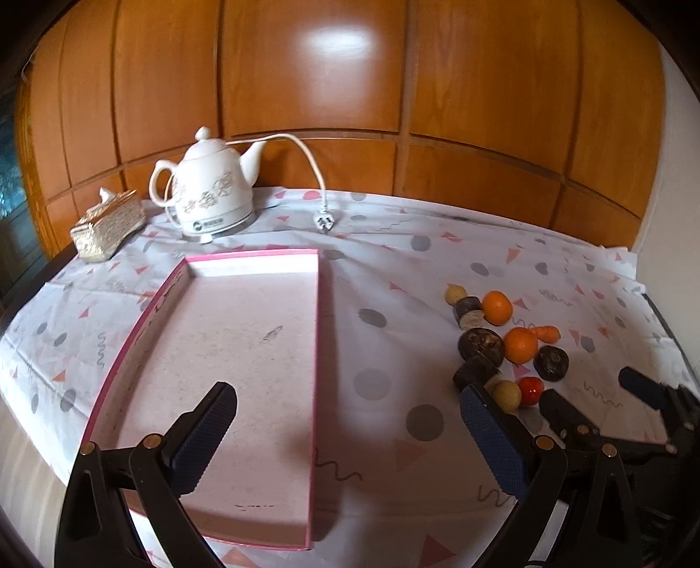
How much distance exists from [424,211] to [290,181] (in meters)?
0.28

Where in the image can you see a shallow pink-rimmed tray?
(313,306)

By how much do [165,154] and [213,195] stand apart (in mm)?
324

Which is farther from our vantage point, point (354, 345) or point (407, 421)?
point (354, 345)

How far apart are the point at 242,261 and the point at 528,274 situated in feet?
1.40

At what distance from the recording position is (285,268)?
0.32 meters

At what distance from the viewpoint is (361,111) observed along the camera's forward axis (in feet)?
1.33

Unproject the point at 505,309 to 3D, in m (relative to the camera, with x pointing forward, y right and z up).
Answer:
(0.260, 0.175, -0.005)

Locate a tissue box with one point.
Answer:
(107,230)

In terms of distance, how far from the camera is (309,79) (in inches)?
14.44

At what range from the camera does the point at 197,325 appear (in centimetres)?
25.0

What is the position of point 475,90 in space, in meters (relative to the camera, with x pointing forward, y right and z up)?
(0.336, 0.239, 0.397)

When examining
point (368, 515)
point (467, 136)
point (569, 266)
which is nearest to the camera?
point (368, 515)

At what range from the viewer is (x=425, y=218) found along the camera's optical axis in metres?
0.47

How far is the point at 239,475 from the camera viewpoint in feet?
0.47

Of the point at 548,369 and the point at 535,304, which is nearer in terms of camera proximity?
the point at 548,369

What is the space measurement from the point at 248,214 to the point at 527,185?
0.57 m

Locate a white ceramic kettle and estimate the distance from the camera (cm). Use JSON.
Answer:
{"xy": [210, 197], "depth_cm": 36.3}

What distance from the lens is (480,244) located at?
0.38 m

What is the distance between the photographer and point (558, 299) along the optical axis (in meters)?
0.32
